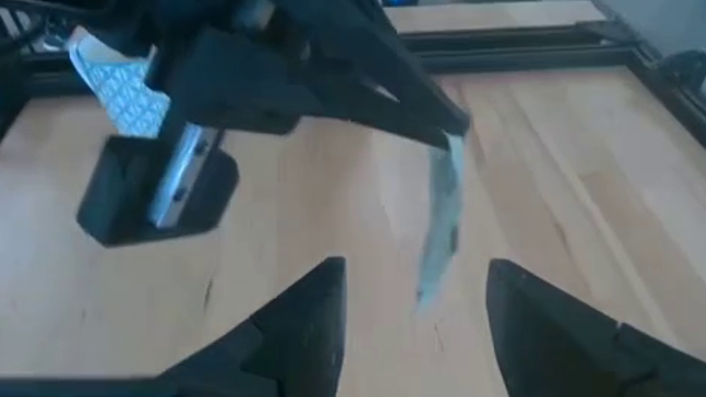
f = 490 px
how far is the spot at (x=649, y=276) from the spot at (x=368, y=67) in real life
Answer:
Best guess: 34.1 centimeters.
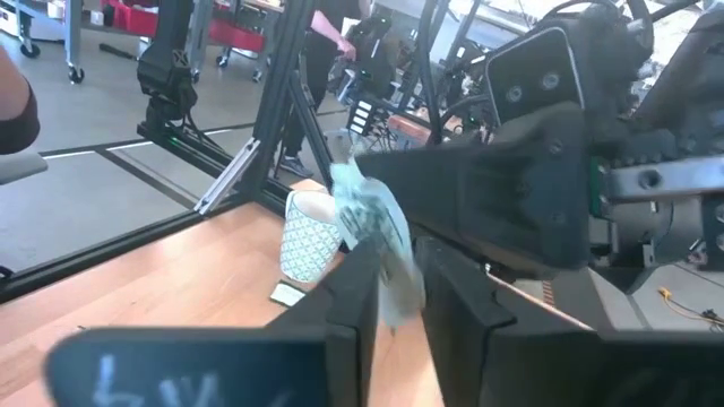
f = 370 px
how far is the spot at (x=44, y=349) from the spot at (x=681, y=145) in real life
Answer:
Best guess: 45.3 centimeters.
